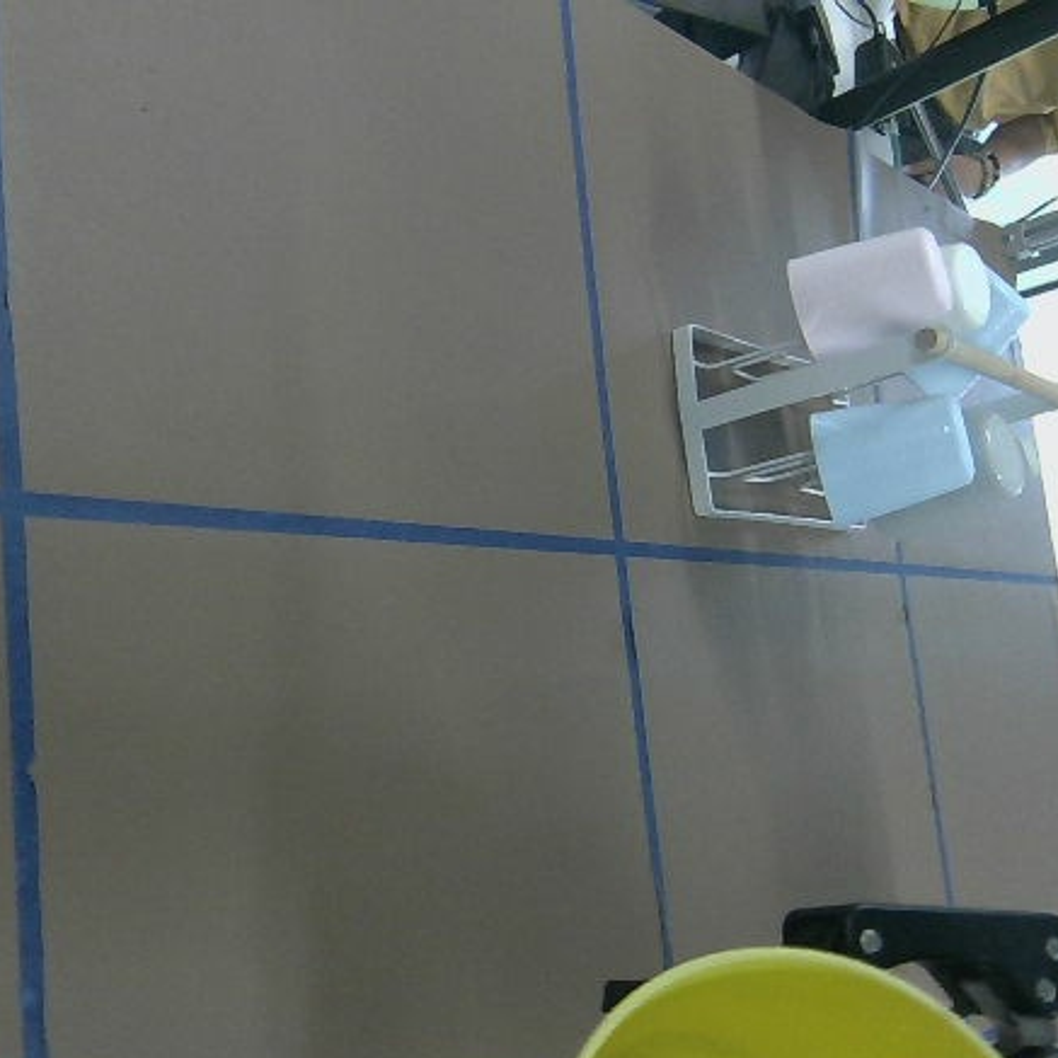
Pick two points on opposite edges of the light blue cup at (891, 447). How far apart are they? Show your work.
True size ≈ 6.5 cm
Opposite edges: (881, 404), (906, 508)
Size in pixels = √((906 - 881)² + (508 - 404)²) = 107 px
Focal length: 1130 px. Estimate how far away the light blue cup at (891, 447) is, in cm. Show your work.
Distance from the camera = focal length × true size / size in pixels = 1130 × 6.5 / 107 = 68.6 cm
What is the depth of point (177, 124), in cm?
52.3
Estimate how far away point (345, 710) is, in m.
0.540
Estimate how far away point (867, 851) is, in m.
0.860
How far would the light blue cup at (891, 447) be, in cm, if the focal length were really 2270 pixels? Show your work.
Distance from the camera = focal length × true size / size in pixels = 2270 × 6.5 / 107 = 137.9 cm
